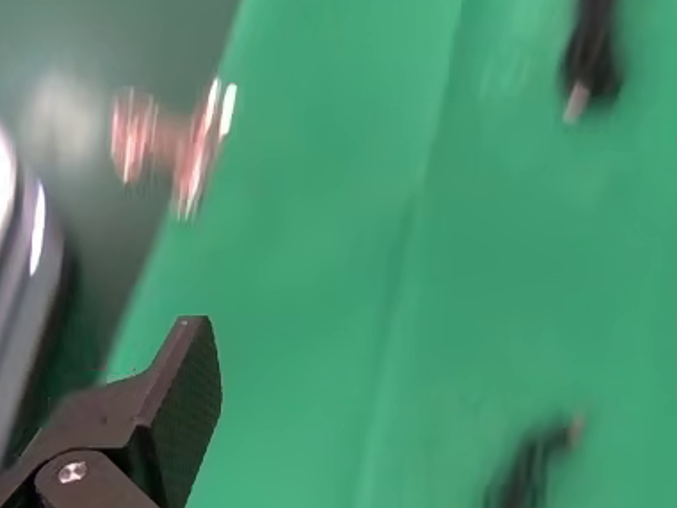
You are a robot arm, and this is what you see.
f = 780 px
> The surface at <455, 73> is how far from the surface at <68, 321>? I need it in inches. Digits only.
12.1
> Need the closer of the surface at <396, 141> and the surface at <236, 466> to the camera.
surface at <236, 466>
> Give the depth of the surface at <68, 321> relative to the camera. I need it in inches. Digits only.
18.5
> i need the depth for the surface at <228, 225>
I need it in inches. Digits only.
19.8
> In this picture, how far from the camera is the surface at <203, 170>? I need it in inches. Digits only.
20.2
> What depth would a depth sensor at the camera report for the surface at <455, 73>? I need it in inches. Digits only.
22.0
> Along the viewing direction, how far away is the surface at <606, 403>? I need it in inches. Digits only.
19.1
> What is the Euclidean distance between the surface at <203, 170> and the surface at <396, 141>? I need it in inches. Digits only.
5.1
